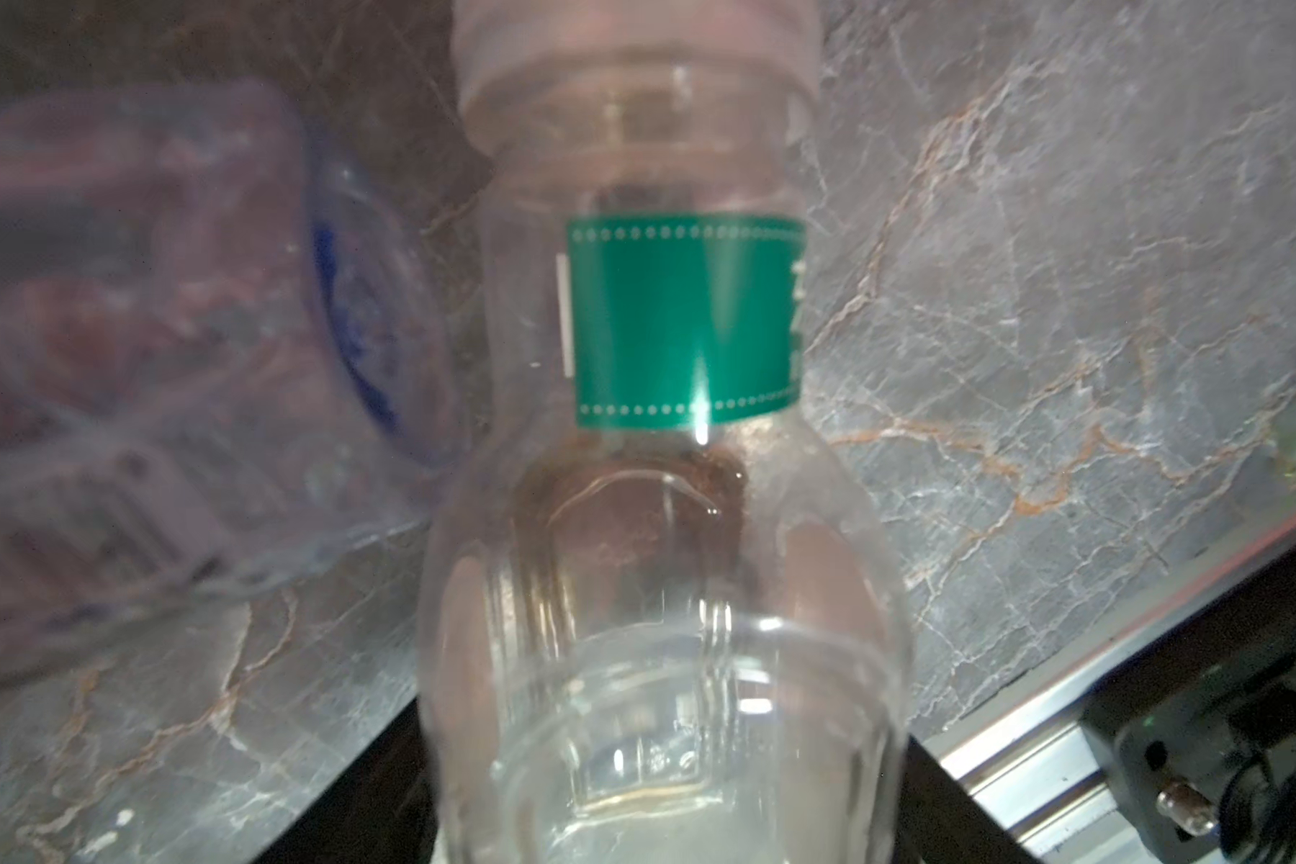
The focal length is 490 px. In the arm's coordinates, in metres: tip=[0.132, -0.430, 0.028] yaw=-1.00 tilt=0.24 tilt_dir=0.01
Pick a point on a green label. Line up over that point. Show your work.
Green label: at (677, 286)
Where the gripper would land: (625, 643)
Offset right in the picture ≈ 0.000 m
Offset up in the picture ≈ 0.074 m
Picture right, in the arm's axes = (cos(yaw), sin(yaw)) = (cos(-1.00), sin(-1.00)) = (0.540, -0.841)
Picture up, in the arm's axes = (-sin(yaw), cos(yaw)) = (0.841, 0.540)
Move = offset right · picture right + offset up · picture up = 0.000 · (0.540, -0.841) + 0.074 · (0.841, 0.540) = (0.062, 0.040) m
Goal = tip + move = (0.132, -0.430) + (0.062, 0.040) = (0.194, -0.390) m
Distance to move = √(0.062² + 0.040²) = 0.074 m
Lined up before moving (within 0.02 m)? 0.074 ≥ 0.02, so no
